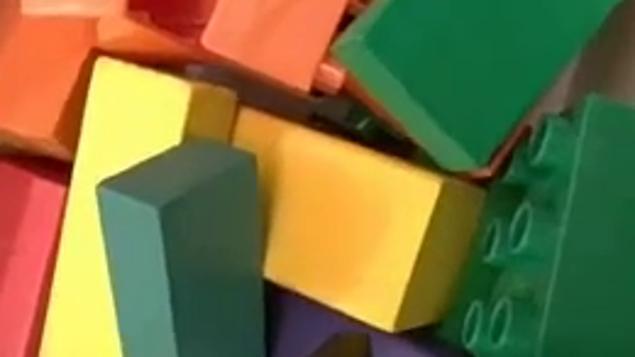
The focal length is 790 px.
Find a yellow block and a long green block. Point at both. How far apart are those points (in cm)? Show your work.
Yellow block: at (372, 221), depth ≈ 14.6 cm
Long green block: at (457, 45), depth ≈ 13.3 cm
Difference across the image ≈ 3.3 cm
Depth difference = 14.6 - 13.3 = 1.3 cm
Total distance = sqrt(difference across the image^2 + depth difference^2) = sqrt(3.3^2 + 1.3^2) = 3.5 cm
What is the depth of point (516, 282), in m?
0.14
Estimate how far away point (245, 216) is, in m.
0.14
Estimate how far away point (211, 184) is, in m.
0.13
